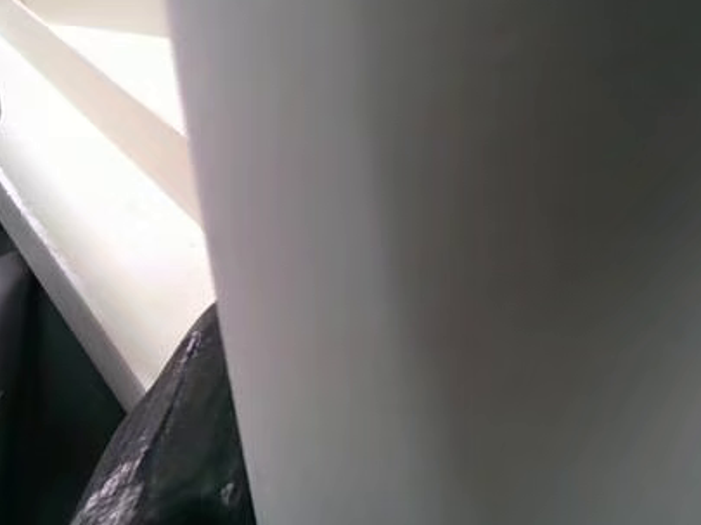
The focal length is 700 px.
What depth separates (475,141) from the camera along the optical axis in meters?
0.045

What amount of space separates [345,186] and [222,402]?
0.027 metres

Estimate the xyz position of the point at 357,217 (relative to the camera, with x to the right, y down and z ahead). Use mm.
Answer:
(1, -3, 51)

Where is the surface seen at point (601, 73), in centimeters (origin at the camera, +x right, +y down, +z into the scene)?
(1.6, -1.2, 4.2)

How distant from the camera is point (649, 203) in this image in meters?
0.047

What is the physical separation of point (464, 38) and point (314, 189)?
16 mm

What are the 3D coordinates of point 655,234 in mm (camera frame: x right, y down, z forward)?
(21, -2, 48)

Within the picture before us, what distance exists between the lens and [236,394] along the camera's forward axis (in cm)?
6.2

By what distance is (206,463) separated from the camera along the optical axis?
0.203 feet

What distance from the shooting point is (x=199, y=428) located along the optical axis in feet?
0.210

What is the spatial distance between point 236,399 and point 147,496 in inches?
0.41

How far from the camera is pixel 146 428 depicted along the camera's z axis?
0.066m

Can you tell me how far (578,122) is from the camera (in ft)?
0.145

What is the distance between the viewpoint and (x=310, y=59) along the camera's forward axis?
0.047 metres

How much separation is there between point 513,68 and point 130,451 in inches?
1.84

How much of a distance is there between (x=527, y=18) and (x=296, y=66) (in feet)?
0.052

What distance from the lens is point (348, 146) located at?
48 millimetres
